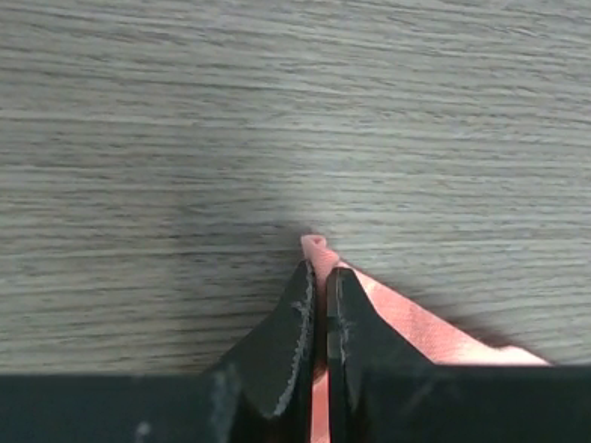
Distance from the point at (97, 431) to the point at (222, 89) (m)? Around 0.113m
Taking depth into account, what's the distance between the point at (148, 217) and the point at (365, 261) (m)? Around 0.056m
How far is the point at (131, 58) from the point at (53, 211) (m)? Around 0.038m
